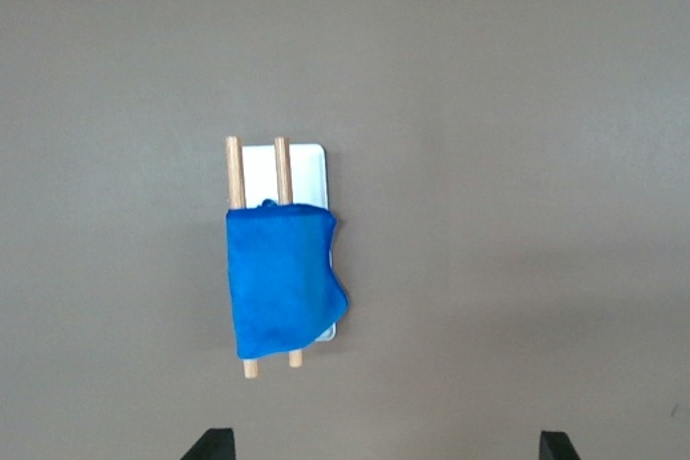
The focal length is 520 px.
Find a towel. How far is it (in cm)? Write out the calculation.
Position in the image: (289, 298)
Edges: (276, 204), (295, 348)
Size in pixels = √((295 − 276)² + (348 − 204)²) = 145 px
Real size ≈ 15.1 cm
Depth = focal length × real size ÷ size in pixels = 520 × 15.1 ÷ 145 = 54.2 cm
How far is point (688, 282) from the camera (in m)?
0.671
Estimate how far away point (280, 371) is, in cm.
66.2
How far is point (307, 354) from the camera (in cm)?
66.1
